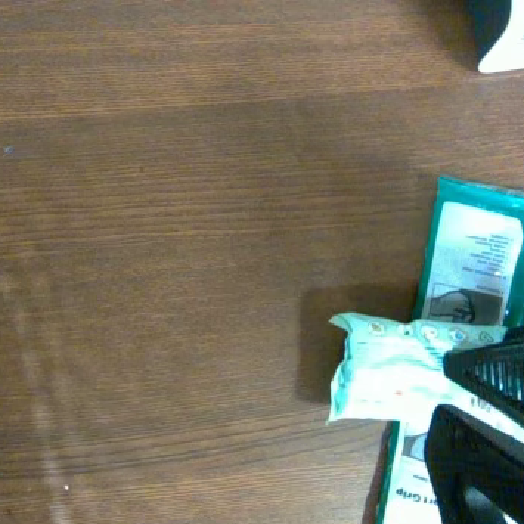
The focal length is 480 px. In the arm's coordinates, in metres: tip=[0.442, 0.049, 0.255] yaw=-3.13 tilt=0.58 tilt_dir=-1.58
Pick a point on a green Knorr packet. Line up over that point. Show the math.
Green Knorr packet: pixel (492, 285)
Going straight down, the gripper lands at: (186, 356)
Gap right in the image: about 0.226 m
Gap up in the image: about 0.054 m
Image right, in the arm's axes = (cos(yaw), sin(yaw)) = (cos(-3.13), sin(-3.13)) = (-1.000, -0.012)
Image up, in the arm's axes = (-sin(yaw), cos(yaw)) = (0.012, -1.000)
Move = gap right * image right + gap up * image up = 0.226 * (-1.000, -0.012) + 0.054 * (0.012, -1.000) = (-0.225, -0.057) m
Goal = tip + move = (0.442, 0.049) + (-0.225, -0.057) = (0.217, -0.008) m
Distance to move = sqrt((-0.225)^2 + (-0.057)^2) = 0.232 m
Lined up before the move (within 0.02 m)? 0.232 >= 0.02, so no
